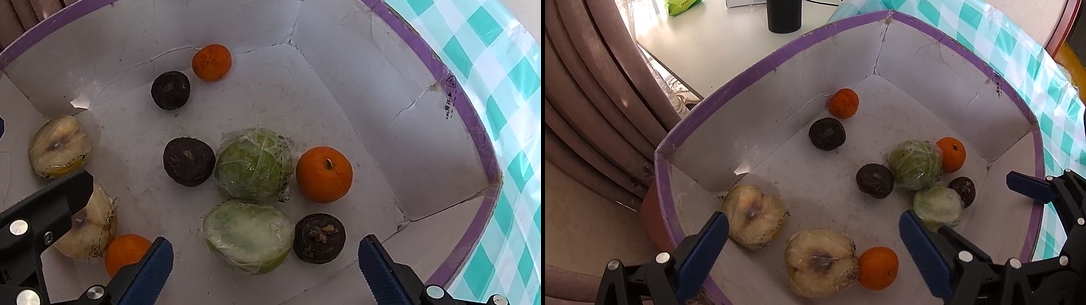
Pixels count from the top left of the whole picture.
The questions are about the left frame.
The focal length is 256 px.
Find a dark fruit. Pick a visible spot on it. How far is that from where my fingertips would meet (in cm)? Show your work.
Where the fingertips would meet: at (269, 242), depth ≈ 12.9 cm
Dark fruit: at (319, 238), depth ≈ 17.9 cm
Forward = object depth − fingertip depth = 17.9 − 12.9 = 5.0 cm
Right of the fingertips ≈ 3.7 cm
Down from the fingertips ≈ 1.2 cm
Straight-line distance = √(forward² + right² + down²) = √(5.0² + 3.7² + 1.2²) = 6.3 cm
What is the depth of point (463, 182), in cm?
14.7
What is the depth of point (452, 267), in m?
0.088
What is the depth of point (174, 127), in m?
0.224
